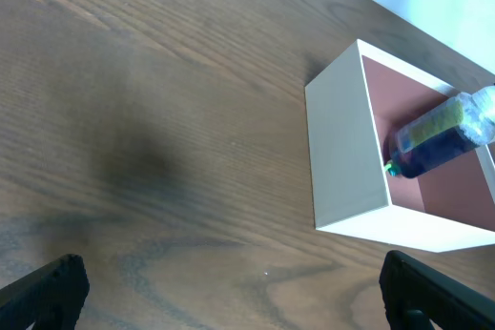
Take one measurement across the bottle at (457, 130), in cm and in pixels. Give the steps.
Real size ≈ 6.1 cm
Edges: (444, 102), (467, 151)
Size in the image = √((467 − 444)² + (151 − 102)²) = 54 px
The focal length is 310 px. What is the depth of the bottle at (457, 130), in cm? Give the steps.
Distance from the camera = focal length × real size / size in the image = 310 × 6.1 / 54 = 35.0 cm
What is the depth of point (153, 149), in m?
0.278
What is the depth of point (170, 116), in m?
0.299
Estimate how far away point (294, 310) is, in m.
0.275
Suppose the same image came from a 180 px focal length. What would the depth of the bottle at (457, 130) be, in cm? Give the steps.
Distance from the camera = focal length × real size / size in the image = 180 × 6.1 / 54 = 20.3 cm
